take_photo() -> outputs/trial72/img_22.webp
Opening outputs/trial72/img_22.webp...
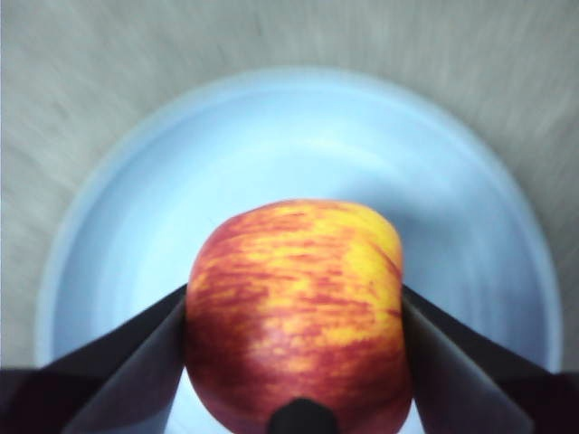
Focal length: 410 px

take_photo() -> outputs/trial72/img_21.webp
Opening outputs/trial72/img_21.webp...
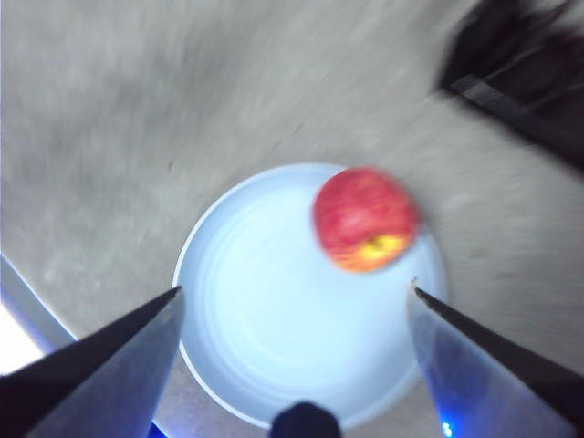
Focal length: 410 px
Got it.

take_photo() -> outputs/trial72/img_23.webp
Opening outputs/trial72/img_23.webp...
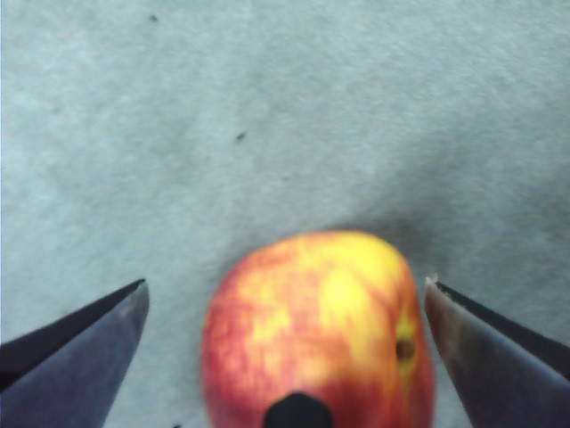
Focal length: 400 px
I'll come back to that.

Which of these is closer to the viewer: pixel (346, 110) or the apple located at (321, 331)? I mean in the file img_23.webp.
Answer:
The apple located at (321, 331).
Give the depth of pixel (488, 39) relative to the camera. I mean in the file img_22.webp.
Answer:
19.7 centimetres.
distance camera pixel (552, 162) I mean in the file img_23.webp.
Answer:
16.3 centimetres.
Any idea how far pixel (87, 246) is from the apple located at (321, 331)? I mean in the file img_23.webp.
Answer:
11.9 centimetres.
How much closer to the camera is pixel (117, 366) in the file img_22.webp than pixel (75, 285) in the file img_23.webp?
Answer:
8.7 centimetres.
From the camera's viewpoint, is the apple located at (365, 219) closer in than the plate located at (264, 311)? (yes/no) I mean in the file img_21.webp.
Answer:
Yes.
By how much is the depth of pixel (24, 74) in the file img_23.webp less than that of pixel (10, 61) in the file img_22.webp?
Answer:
6.6 centimetres.
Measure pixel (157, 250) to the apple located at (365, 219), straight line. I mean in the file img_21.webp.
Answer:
18.9 centimetres.
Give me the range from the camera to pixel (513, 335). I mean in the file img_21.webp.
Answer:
30.8 centimetres.
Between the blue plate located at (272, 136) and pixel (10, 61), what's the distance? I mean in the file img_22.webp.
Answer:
17.9 centimetres.
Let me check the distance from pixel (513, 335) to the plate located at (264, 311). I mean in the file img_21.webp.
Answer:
18.8 centimetres.
